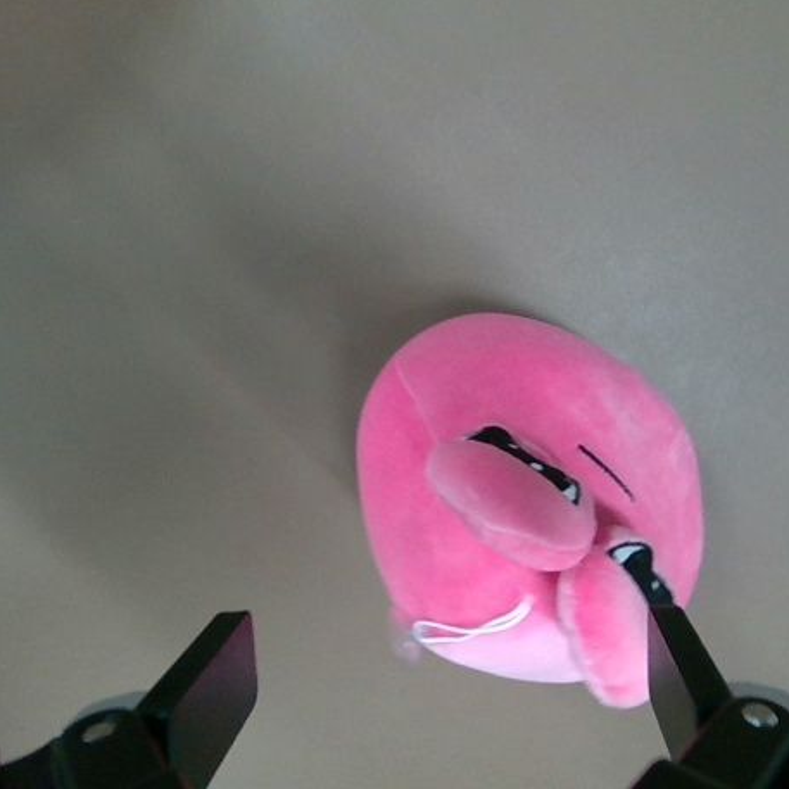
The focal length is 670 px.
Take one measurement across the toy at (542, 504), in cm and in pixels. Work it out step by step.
True size ~ 16.8 cm
Opposite edges: (357, 454), (702, 548)
Size in the image = sqrt((702 - 357)**2 + (548 - 454)**2) = 358 px
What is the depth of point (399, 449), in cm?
27.9
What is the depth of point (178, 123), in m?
0.370
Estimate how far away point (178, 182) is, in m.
0.374
